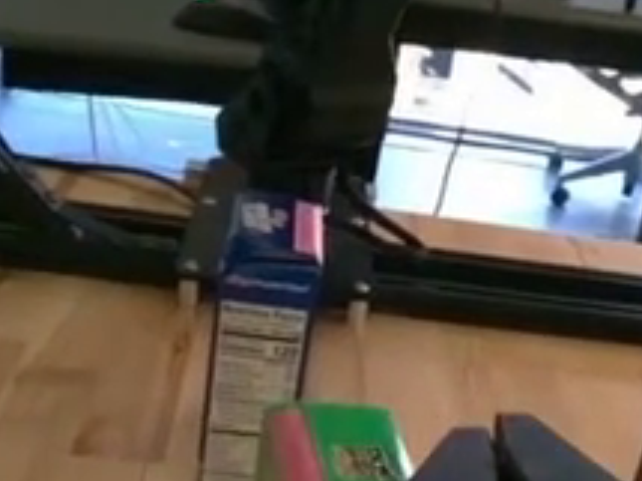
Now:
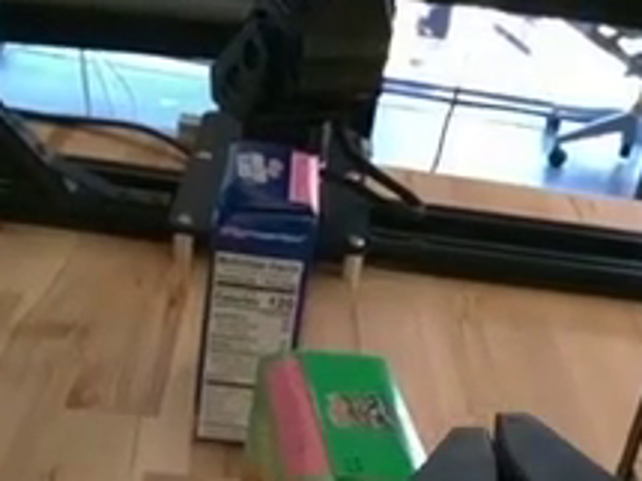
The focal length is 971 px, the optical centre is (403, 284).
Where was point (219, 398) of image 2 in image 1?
[224, 447]
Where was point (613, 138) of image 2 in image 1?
[615, 177]
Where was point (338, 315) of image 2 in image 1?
[343, 363]
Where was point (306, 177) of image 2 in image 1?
[310, 227]
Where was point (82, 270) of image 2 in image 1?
[88, 316]
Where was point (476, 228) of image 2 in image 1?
[479, 272]
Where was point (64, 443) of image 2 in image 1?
out of view
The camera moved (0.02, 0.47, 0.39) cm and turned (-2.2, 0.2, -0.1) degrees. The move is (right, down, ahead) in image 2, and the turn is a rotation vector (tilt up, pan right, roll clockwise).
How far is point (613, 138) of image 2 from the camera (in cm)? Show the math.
Same point in image 1: (615, 177)
Lens distortion: small
Without the rotation = (615, 177) rotated by (2.2, -0.2, 0.1) degrees = (613, 140)
Shift in y = 140 - 138 = 2 px, too small to triangulate
Depth by eye ~ 359.7 cm
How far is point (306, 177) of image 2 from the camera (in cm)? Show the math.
Same point in image 1: (310, 227)
Lens distortion: small
Without the rotation = (310, 227) rotated by (2.2, -0.2, 0.1) degrees = (306, 189)
Shift in y = 189 - 177 = 12 px
Pixels from centre = 189 - 284 = -95 px
Depth = (focal length * move down - pixels from centre * move ahead) / shift = (971 * 0.47 - (-95) * 0.39) / 12 = (456.37 - (-37.05)) / 12 = 493.42 / 12 = 41.1 cm
